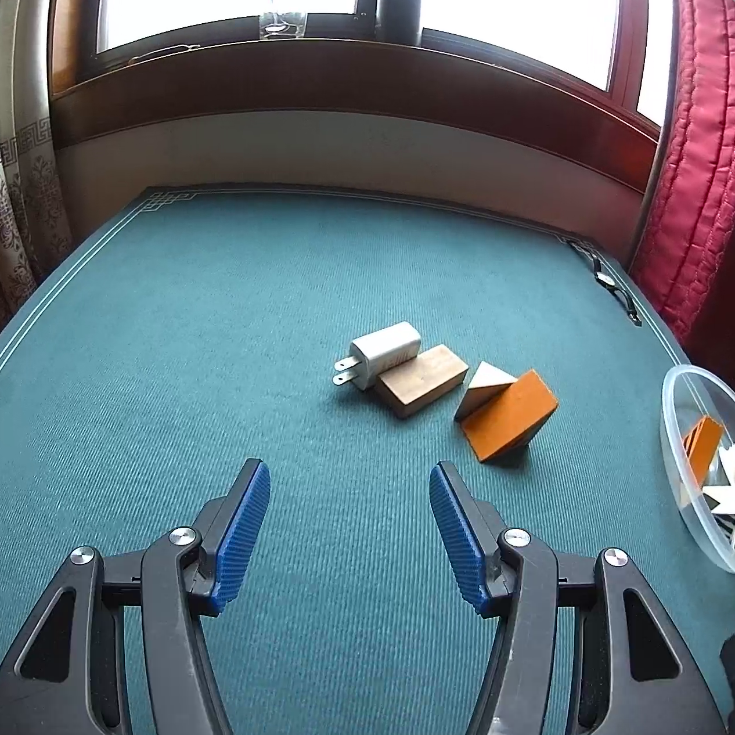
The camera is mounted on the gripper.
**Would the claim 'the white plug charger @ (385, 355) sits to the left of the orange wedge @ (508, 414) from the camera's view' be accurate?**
yes

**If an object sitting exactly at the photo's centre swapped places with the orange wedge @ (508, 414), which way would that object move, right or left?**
right

